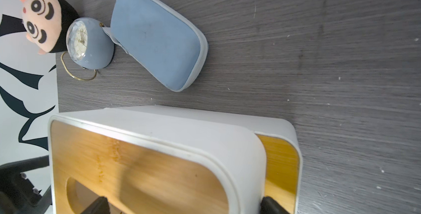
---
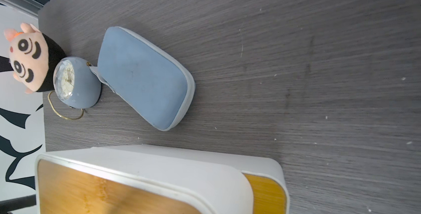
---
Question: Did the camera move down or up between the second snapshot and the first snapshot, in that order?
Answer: Down.

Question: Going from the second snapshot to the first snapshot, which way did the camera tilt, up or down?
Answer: Down.

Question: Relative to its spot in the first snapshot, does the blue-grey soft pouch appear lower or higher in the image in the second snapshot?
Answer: Lower.

